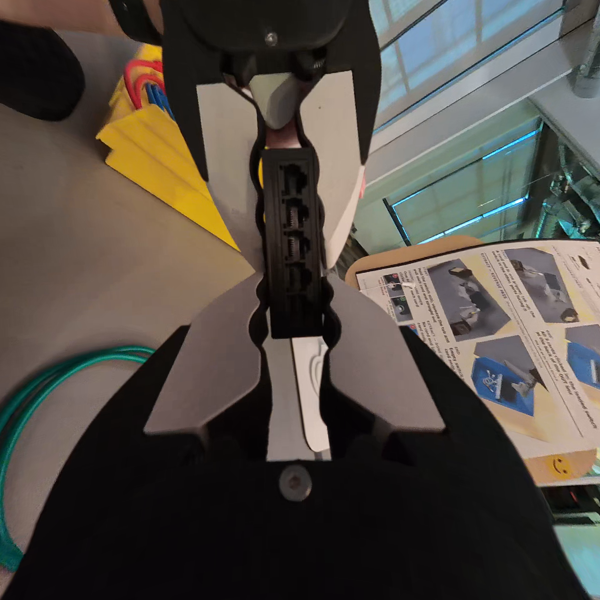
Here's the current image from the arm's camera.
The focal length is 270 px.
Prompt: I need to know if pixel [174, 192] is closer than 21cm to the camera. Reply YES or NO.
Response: NO

